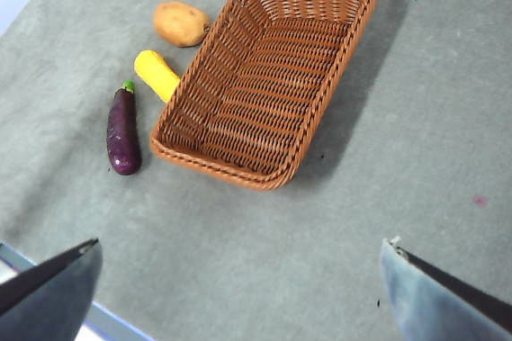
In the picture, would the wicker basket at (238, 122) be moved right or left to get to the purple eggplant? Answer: left
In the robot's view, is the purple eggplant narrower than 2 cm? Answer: Nope
